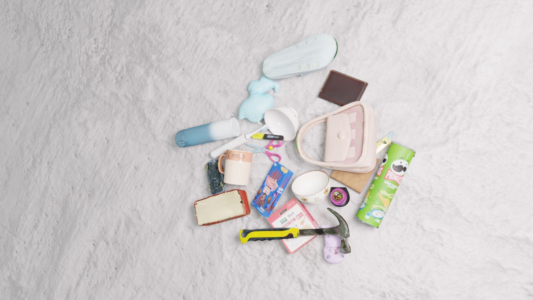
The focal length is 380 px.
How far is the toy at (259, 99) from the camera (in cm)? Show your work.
Edge pixels: (268, 78), (250, 121)
Real size across the line of sight ≈ 14.9 cm
Apparent size = √((268 - 250)² + (121 - 78)²) = 47 px
Distance from the camera = focal length × real size / apparent size = 380 × 14.9 / 47 = 120.5 cm
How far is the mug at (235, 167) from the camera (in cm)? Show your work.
Edge pixels: (235, 149), (235, 184)
Real size across the line of sight ≈ 11.1 cm
Apparent size = 184 - 149 = 35 px
Distance from the camera = focal length × real size / apparent size = 380 × 11.1 / 35 = 120.5 cm
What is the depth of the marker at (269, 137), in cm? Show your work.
Edge pixels: (252, 135), (283, 138)
Real size across the line of sight ≈ 9.9 cm
Apparent size = √((283 - 252)² + (138 - 135)²) = 31 px
Distance from the camera = focal length × real size / apparent size = 380 × 9.9 / 31 = 121.4 cm
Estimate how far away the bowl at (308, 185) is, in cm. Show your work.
Edge pixels: (291, 187), (330, 187)
Real size across the line of sight ≈ 11.4 cm
Apparent size = 330 - 291 = 39 px
Distance from the camera = focal length × real size / apparent size = 380 × 11.4 / 39 = 111.1 cm
